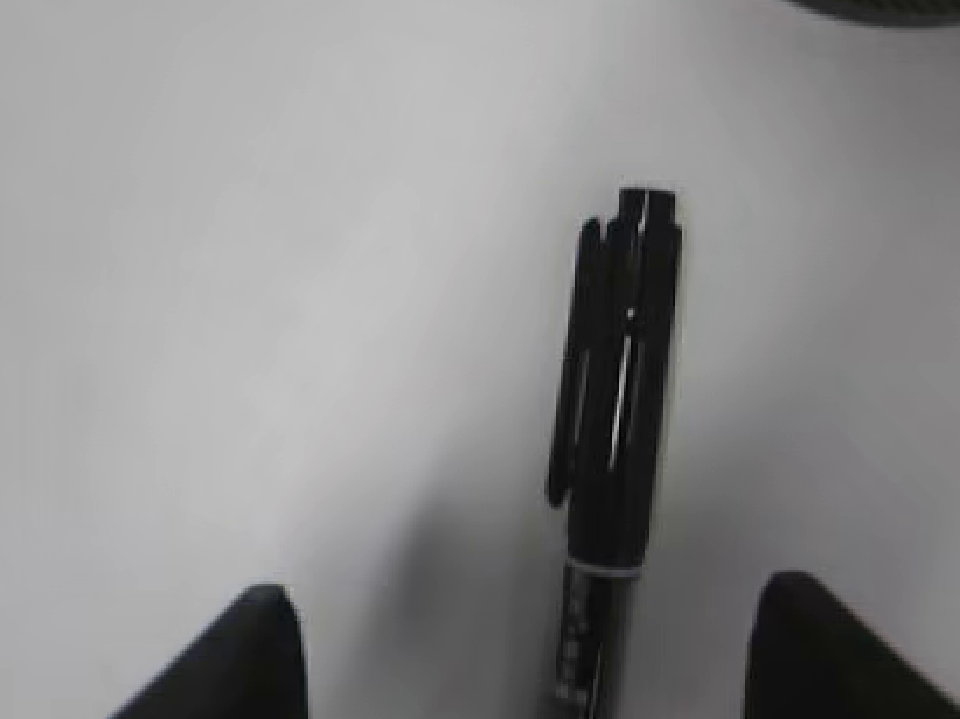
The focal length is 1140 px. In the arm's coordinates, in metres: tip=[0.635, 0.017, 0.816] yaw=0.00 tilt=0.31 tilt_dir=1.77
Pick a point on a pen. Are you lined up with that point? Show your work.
Pen: pixel (613, 386)
Spot straight below the gripper: (543, 574)
Offset right in the image ≈ 0.010 m
Offset up in the image ≈ 0.028 m
Image right, in the arm's axes = (cos(yaw), sin(yaw)) = (cos(0.00), sin(0.00)) = (1.000, 0.000)
Image up, in the arm's axes = (-sin(yaw), cos(yaw)) = (0.000, 1.000)
Move = offset right * image right + offset up * image up = 0.010 * (1.000, 0.000) + 0.028 * (0.000, 1.000) = (0.010, 0.028) m
Target = tip + move = (0.635, 0.017) + (0.010, 0.028) = (0.645, 0.045) m
Distance to move = sqrt(0.010^2 + 0.028^2) = 0.030 m
Lined up (within 0.02 m)? 0.030 >= 0.02, so no
